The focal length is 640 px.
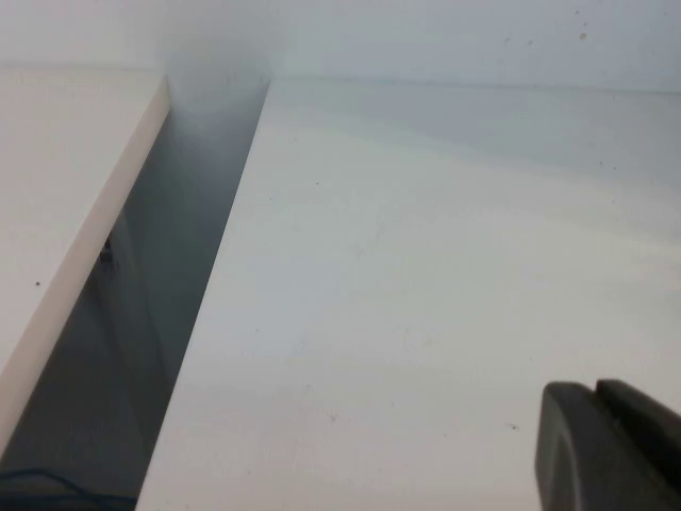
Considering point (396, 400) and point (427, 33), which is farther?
point (427, 33)

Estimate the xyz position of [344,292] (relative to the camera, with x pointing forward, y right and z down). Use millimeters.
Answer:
(365, 4, 16)

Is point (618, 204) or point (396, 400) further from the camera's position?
point (618, 204)

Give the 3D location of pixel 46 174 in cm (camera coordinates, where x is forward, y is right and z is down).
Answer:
(45.5, -20.4, -6.3)

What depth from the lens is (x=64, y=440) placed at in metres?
0.782

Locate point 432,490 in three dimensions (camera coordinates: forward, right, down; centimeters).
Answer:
(27.2, 4.0, 9.5)

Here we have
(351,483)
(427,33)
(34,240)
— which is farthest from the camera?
(427,33)

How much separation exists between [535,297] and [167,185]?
0.416 metres

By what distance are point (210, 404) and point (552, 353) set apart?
6.85 inches

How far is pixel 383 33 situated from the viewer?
0.550 metres

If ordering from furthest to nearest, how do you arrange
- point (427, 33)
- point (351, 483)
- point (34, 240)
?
point (427, 33) > point (34, 240) > point (351, 483)

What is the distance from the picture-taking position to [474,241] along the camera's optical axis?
0.403m

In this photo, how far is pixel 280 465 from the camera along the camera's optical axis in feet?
0.914

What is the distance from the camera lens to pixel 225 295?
36.1cm

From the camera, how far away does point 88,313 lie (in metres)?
0.638

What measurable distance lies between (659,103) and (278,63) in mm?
330

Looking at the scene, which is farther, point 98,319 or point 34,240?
point 98,319

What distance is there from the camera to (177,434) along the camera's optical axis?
290mm

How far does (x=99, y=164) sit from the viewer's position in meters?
0.467

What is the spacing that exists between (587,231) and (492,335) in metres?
0.122

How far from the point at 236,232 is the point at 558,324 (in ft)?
0.650

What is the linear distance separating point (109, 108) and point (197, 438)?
13.54 inches

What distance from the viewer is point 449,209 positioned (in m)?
0.430
